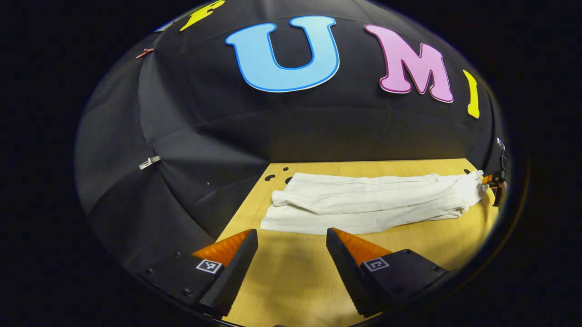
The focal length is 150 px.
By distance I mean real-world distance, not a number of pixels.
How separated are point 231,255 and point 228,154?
0.58 meters

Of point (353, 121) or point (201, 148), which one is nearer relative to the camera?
point (353, 121)

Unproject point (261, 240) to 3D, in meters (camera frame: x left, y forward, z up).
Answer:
(0.072, 0.317, -0.211)

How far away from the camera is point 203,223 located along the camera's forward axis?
2.002ft

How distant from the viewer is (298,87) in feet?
1.17

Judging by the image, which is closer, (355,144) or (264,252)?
(264,252)

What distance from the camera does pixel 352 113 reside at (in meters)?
0.40

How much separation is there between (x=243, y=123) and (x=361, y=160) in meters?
0.48

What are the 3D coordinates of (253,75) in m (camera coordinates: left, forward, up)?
(0.108, 0.341, 0.306)

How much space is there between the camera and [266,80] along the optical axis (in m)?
0.35

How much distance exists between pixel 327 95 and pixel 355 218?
0.39 metres

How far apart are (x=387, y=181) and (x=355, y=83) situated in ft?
1.19

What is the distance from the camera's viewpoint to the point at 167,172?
49.0 cm

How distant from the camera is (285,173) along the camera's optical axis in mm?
592

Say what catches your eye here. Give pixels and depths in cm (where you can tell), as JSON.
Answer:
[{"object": "wooden table", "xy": [291, 277]}, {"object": "trousers", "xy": [373, 202], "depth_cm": 34.9}]

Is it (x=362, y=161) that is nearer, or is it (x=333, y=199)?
(x=333, y=199)

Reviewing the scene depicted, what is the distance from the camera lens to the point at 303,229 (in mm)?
329

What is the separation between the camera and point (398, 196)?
0.34 metres
